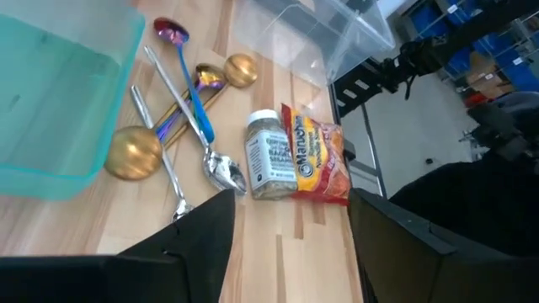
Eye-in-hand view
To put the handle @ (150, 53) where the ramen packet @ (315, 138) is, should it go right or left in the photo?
right
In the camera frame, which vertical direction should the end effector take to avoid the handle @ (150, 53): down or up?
down
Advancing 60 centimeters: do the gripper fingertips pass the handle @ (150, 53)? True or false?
true
